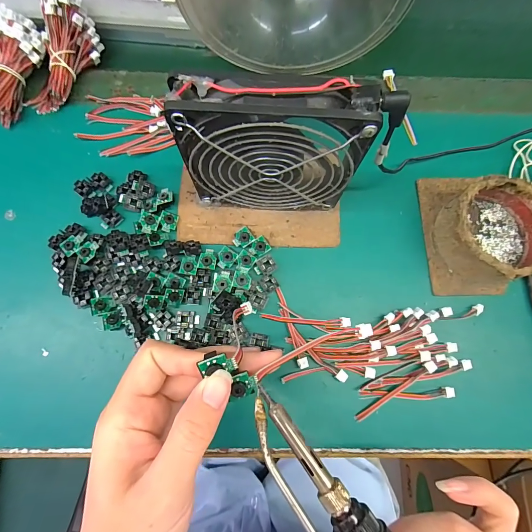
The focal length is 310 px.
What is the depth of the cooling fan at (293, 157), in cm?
22.0
